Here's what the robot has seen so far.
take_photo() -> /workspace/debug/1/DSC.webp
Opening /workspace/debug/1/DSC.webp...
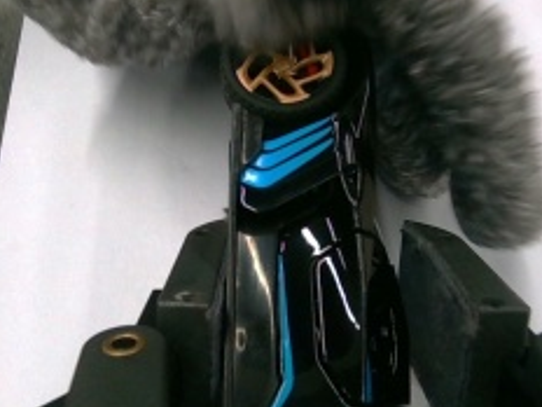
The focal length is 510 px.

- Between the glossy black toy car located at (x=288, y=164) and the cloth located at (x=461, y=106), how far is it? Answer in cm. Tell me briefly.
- 5.3 cm or so.
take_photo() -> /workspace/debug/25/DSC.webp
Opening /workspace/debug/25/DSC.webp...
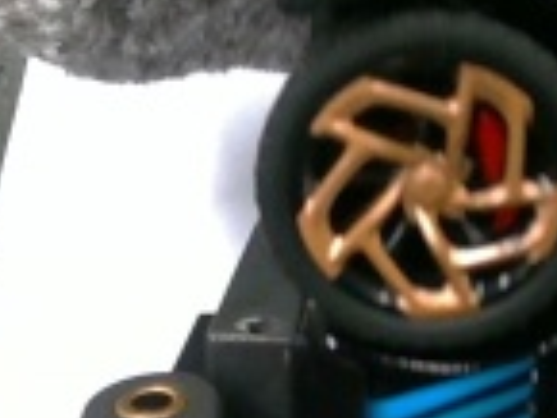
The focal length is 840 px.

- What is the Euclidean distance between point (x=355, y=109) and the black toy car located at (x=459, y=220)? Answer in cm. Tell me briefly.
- roughly 1.3 cm
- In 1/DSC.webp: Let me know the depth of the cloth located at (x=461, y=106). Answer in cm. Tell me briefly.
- Estimated at 11.4 cm.
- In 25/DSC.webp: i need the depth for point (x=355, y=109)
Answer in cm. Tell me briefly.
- 6.5 cm.
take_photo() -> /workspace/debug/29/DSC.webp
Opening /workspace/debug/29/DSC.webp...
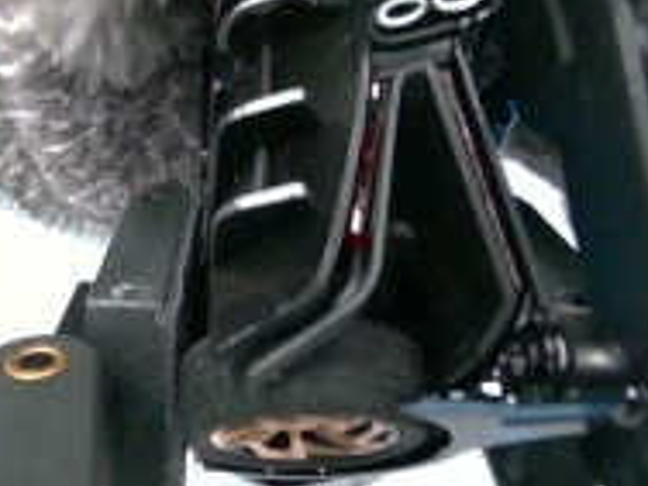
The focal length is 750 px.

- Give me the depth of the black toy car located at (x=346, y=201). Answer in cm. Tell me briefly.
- 6.6 cm, roughly.
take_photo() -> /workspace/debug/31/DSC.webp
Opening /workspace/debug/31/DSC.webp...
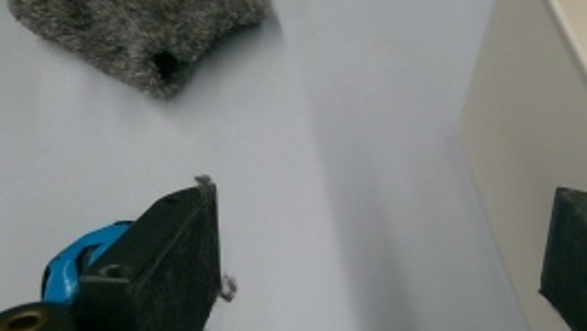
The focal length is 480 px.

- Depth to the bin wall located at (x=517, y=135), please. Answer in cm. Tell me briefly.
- The camera is 19.6 cm from the bin wall located at (x=517, y=135).
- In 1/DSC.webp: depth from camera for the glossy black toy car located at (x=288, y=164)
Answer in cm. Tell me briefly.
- Maybe 8.2 cm.
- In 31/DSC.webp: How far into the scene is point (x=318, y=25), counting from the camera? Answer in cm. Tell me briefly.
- Estimated at 33.7 cm.
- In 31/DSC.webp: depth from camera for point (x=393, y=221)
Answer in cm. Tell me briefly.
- Roughly 26.9 cm.
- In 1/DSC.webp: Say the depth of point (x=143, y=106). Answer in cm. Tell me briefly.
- Maybe 19.7 cm.
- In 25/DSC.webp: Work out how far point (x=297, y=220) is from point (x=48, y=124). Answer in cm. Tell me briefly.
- 19.2 cm or so.
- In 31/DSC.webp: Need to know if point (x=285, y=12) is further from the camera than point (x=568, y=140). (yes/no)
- yes
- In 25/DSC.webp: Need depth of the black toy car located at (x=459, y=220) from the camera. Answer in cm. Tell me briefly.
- I'd estimate 6.7 cm.
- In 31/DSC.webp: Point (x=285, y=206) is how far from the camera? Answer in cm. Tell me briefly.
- Estimated at 28.1 cm.
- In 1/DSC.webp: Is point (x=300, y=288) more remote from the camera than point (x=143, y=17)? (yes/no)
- no
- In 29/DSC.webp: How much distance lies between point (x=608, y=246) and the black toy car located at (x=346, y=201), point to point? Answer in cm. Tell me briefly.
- Roughly 2.3 cm in a straight line.
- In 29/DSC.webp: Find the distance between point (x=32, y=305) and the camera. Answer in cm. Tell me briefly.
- Depth: 19.8 cm.
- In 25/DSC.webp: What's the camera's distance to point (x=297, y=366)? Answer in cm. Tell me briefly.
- 7.1 cm.
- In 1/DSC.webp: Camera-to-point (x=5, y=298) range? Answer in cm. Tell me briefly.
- Around 15.4 cm.
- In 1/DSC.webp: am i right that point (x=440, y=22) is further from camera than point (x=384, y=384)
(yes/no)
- yes
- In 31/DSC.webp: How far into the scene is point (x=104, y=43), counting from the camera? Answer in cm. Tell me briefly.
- 31.0 cm or so.
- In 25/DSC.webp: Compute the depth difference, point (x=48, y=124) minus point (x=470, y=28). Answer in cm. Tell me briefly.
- Looks like 18.4 cm.
